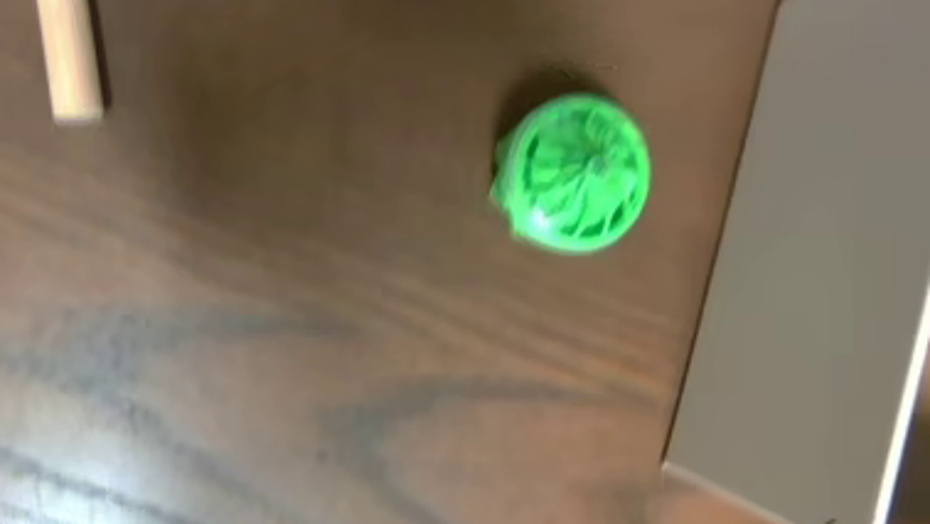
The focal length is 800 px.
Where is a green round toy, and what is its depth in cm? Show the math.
Location: (569, 190)
Edges: (515, 234), (631, 118)
Size in pixels = √((631 − 515)² + (234 − 118)²) = 164 px
True size ≈ 5.5 cm
Distance = focal length × true size ÷ size in pixels = 800 × 5.5 ÷ 164 = 26.8 cm
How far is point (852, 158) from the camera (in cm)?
25.0
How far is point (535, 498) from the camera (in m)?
0.297
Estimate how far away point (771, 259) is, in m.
0.276
